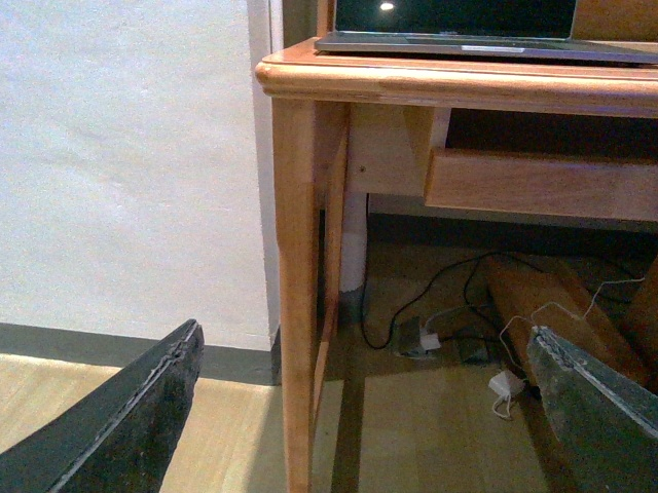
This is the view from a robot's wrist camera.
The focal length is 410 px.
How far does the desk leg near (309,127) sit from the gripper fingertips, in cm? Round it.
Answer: 27
